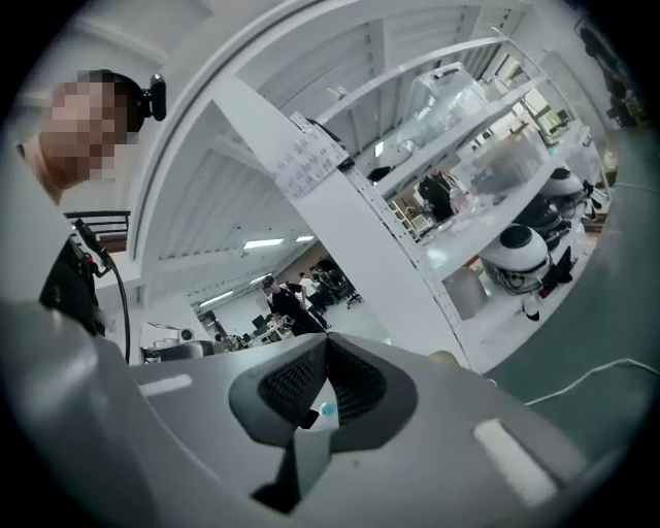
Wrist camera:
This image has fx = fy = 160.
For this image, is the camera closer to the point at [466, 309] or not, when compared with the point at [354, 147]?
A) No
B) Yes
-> B
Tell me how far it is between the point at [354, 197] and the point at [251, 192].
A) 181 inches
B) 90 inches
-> B
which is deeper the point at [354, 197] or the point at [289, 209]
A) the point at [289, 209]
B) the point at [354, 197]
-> A
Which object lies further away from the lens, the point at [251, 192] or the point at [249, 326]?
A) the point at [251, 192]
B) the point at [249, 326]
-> B
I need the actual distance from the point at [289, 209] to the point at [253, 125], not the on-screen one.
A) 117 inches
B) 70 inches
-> A
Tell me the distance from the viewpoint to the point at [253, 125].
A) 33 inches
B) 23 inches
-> B
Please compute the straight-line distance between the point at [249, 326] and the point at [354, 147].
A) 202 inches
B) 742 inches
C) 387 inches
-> A
